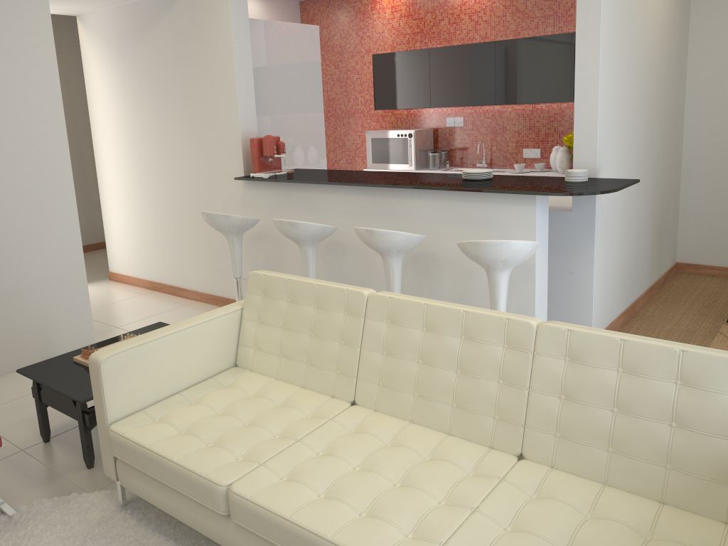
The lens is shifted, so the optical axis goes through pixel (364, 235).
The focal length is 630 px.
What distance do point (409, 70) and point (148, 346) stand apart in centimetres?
528

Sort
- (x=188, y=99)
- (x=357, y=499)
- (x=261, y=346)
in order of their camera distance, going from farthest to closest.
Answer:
(x=188, y=99) → (x=261, y=346) → (x=357, y=499)

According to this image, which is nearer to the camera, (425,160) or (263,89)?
(263,89)

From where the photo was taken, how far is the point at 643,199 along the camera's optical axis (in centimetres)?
505

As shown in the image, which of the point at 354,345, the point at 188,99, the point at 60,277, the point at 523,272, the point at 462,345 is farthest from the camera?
the point at 188,99

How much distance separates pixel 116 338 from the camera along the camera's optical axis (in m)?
3.82

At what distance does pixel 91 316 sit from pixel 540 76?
15.5 feet

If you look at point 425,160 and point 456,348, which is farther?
point 425,160

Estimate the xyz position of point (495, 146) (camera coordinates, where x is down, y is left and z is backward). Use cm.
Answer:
(-102, -150, -718)

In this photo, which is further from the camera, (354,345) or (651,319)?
(651,319)

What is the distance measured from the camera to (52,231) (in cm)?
459

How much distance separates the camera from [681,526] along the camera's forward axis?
1.89 metres

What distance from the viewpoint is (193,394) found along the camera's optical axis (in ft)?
9.72

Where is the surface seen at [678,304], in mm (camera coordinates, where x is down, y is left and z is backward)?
(576, -2633, -5268)

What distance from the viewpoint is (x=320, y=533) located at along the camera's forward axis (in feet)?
6.40

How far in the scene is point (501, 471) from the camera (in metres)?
2.21

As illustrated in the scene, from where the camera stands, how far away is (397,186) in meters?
4.17

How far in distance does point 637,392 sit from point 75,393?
253cm

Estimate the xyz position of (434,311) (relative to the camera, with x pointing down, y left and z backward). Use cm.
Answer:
(31, -29, -257)

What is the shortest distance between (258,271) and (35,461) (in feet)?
5.02

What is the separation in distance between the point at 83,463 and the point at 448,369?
2022mm

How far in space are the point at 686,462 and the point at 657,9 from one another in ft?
13.1

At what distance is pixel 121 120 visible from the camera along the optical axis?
620 centimetres
